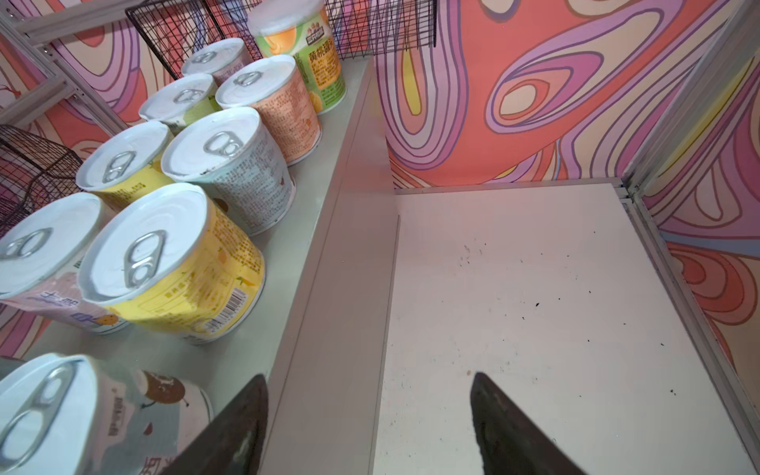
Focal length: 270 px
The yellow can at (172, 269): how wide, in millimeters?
Probably around 95 millimetres.
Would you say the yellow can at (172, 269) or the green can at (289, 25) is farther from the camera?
The green can, by depth.
